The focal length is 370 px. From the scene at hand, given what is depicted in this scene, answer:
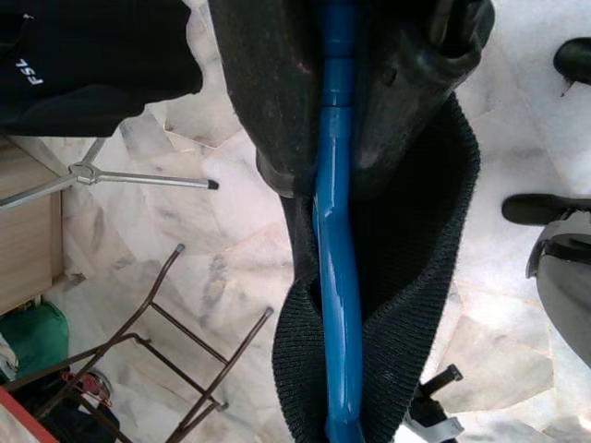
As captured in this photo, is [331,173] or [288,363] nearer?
[331,173]

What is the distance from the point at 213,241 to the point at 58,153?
77.2 cm

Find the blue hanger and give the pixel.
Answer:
[337,305]

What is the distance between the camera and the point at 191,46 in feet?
3.300

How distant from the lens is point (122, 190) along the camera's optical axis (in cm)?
133.9

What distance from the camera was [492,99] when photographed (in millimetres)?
742

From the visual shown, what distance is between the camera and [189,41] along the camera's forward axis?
1.003 m

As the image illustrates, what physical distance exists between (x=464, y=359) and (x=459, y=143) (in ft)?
3.461

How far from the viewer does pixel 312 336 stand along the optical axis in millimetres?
100

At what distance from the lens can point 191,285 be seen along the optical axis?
4.442ft

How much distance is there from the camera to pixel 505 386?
0.947 meters

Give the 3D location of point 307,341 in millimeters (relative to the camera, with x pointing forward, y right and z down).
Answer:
(103, 4, 32)

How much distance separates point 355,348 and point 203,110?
1.078m

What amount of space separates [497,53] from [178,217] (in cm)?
100.8

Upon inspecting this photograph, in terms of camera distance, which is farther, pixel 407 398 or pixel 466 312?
pixel 466 312

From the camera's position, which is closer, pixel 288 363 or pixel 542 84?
pixel 288 363

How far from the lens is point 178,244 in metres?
1.297

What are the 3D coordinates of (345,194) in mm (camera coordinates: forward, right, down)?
(78, 11, -7)
